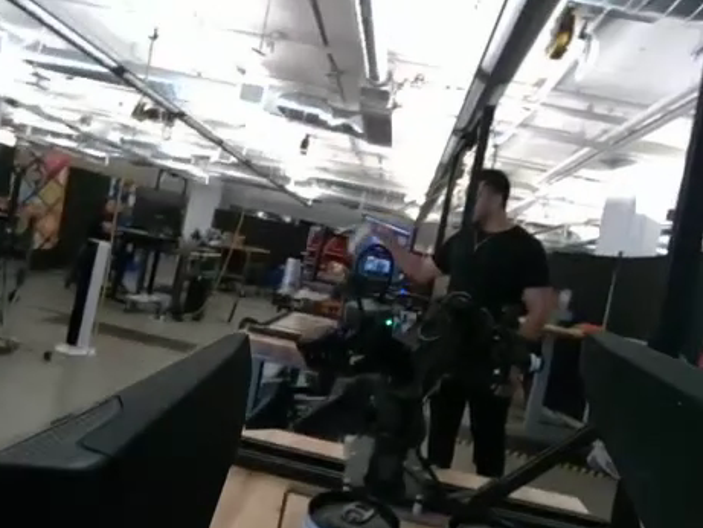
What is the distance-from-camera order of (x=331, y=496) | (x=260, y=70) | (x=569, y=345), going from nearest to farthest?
(x=331, y=496) → (x=569, y=345) → (x=260, y=70)

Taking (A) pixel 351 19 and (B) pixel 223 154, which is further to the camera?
(B) pixel 223 154

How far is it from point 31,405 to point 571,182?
4.65m

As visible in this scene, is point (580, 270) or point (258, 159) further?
point (258, 159)

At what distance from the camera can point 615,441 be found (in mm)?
91

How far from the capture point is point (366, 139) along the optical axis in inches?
202.29

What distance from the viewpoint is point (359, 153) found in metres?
5.18

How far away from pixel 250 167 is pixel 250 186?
20.9cm

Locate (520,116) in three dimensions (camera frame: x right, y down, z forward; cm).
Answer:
(144.3, -125.3, 415.5)

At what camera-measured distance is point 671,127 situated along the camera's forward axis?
12.029 ft

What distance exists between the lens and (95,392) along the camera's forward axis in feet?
10.02

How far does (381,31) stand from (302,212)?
2.12 m

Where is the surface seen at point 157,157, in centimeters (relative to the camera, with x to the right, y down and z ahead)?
(-199.2, -109.3, 517.3)

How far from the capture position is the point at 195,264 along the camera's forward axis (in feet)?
16.52

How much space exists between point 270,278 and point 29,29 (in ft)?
10.45

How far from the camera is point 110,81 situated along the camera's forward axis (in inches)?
196.38

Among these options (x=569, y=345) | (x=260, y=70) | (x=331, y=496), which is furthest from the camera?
(x=260, y=70)

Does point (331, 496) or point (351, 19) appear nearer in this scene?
point (331, 496)

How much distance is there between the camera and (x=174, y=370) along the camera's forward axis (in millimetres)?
85

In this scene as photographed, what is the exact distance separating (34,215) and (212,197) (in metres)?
1.59

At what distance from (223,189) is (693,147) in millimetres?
4943

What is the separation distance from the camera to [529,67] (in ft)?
11.26

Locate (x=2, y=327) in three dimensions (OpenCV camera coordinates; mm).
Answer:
(-2771, 503, 3990)
